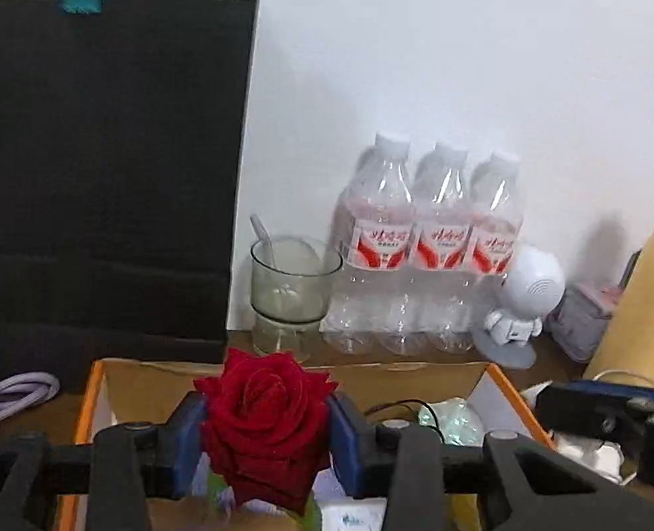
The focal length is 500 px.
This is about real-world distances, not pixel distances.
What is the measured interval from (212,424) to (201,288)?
0.830 ft

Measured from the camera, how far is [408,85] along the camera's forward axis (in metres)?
0.445

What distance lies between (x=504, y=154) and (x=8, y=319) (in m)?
0.485

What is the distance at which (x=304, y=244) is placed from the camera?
1.629 ft

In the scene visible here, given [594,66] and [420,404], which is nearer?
[420,404]

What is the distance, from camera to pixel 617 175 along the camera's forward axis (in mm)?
547

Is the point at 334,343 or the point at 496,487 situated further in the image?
the point at 334,343

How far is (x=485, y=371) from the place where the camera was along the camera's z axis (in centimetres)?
41.8

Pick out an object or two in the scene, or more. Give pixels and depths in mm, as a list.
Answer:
- red rose [265, 422]: 128 mm
- cardboard box [504, 385]: 393 mm

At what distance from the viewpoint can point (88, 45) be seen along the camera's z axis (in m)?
0.280

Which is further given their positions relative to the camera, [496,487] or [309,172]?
[309,172]

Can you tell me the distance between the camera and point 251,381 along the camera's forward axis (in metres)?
0.137

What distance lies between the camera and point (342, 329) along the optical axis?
0.541m

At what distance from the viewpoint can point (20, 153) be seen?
0.297 meters

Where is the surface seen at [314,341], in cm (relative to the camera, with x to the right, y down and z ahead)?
(-1.2, 7.5, 48.9)

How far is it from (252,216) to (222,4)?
0.748 ft

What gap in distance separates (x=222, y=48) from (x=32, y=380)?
0.924 ft

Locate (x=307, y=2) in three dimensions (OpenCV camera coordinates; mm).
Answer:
(-12, -228, 389)
